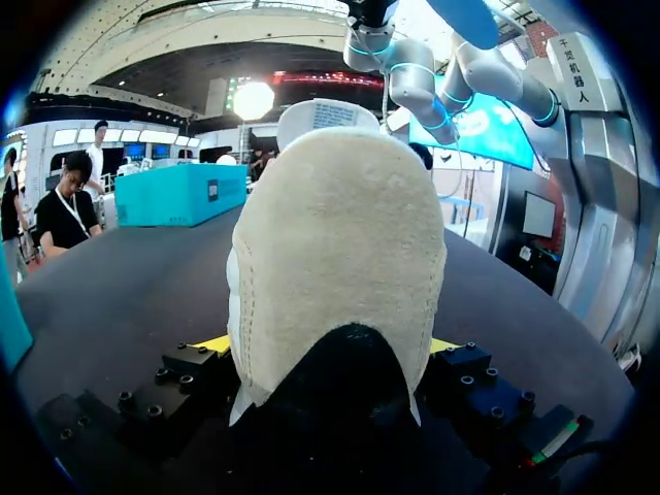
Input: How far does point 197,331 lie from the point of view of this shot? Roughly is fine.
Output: Maybe 14 centimetres.
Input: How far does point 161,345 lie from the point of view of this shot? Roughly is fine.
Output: Maybe 12 centimetres.
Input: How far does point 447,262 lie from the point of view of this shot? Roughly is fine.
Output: Maybe 32 centimetres.
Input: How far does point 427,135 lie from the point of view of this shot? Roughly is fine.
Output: Maybe 135 centimetres.
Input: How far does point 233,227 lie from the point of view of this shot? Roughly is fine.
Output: Maybe 42 centimetres.
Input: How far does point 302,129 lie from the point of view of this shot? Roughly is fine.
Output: Maybe 13 centimetres.
